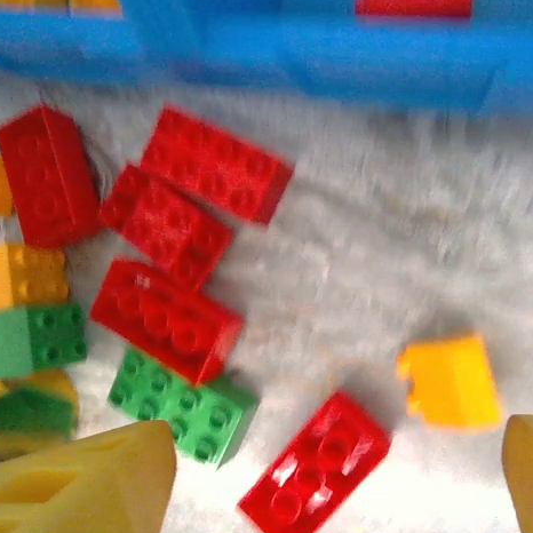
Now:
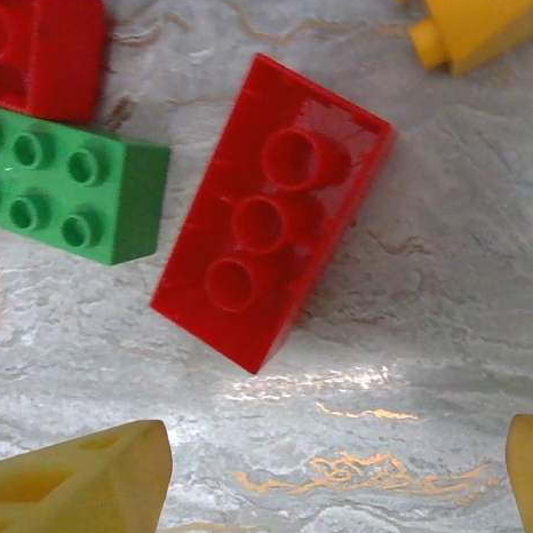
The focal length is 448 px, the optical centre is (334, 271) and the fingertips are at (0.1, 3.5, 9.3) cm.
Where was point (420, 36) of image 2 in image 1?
[411, 404]
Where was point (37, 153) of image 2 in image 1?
[194, 406]
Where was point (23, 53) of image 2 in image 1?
[203, 355]
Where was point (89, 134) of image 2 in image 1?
[222, 396]
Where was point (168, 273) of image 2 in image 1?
[251, 492]
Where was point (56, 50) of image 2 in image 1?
[218, 354]
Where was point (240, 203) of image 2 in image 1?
[301, 465]
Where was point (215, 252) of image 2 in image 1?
[281, 486]
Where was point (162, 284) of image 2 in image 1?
[247, 497]
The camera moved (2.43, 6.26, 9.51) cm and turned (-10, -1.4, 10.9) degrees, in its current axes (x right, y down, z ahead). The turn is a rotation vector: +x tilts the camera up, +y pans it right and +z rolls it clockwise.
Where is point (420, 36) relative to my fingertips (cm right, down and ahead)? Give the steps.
Same point in image 1: (411, 404)
Lens distortion: small
Without the rotation = (411, 404) rotated by (10, 1.4, -10.9) degrees = (435, 306)
Shift in y = 306 − 36 = 270 px
Pixels from centre = 306 − 271 = 35 px
Depth = (focal length × move down − pixels from centre × move ahead) ÷ shift = (448 × 6.26 − 35 × 9.51) ÷ 270 = (2804.48 − 332.85) ÷ 270 = 2471.63 ÷ 270 = 9.2 cm
Right of the camera = (x − centre x) × depth ÷ focal length = (420 − 334) × 9.2 ÷ 448 = 1.8 cm
Down from the camera = (y − centre y) × depth ÷ focal length = (36 − 271) × 9.2 ÷ 448 = -4.8 cm
Offset = (right, down, depth) − fingertips = (1.8, -4.8, 9.2) − (0.1, 3.5, 9.3) = (1.7, -8.3, -0.1) cm
Between the fingers? no
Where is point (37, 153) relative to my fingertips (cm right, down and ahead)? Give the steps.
Same point in image 1: (194, 406)
Lens distortion: small
Without the rotation = (194, 406) rotated by (10, 1.4, -10.9) degrees = (231, 346)
Shift in x = 231 − 37 = 194 px
Pixels from centre = 231 − 334 = -103 px
Depth = (focal length × move right − pixels from centre × move ahead) ÷ shift = (448 × 2.43 − (-103) × 9.51) ÷ 194 = (1088.64 − (-979.53)) ÷ 194 = 2068.17 ÷ 194 = 10.7 cm
Right of the camera = (x − centre x) × depth ÷ focal length = (37 − 334) × 10.7 ÷ 448 = -7.1 cm
Down from the camera = (y − centre y) × depth ÷ focal length = (153 − 271) × 10.7 ÷ 448 = -2.8 cm
Offset = (right, down, depth) − fingertips = (-7.1, -2.8, 10.7) − (0.1, 3.5, 9.3) = (-7.2, -6.3, 1.4) cm
Between the fingers? no
